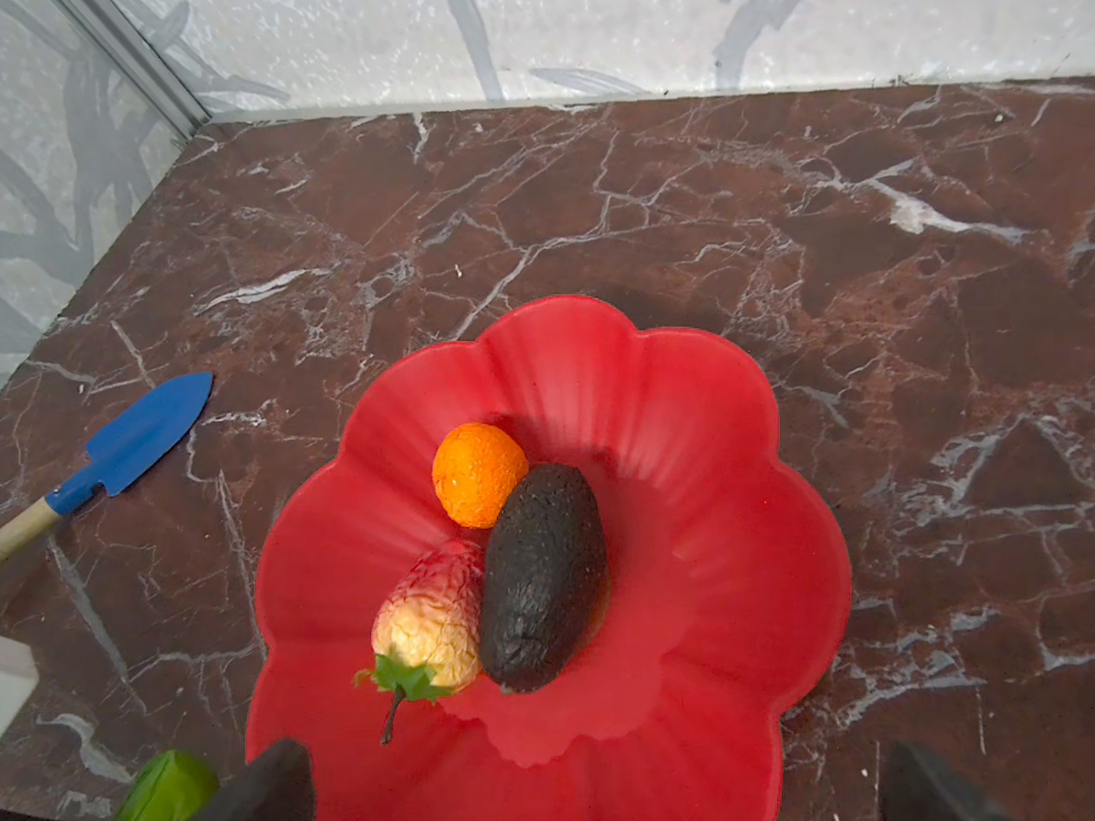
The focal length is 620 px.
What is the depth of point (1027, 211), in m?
0.32
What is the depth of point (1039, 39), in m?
0.37
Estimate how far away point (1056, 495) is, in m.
0.26
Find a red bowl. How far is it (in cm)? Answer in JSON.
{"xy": [585, 802], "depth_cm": 23.9}
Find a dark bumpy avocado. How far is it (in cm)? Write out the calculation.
Pixel: (548, 541)
Edge pixels: (485, 574), (605, 583)
Apparent size = √((605 - 485)² + (583 - 574)²) = 120 px
Actual size ≈ 5.1 cm
Distance from the camera = focal length · actual size / apparent size = 620 · 5.1 / 120 = 26.4 cm
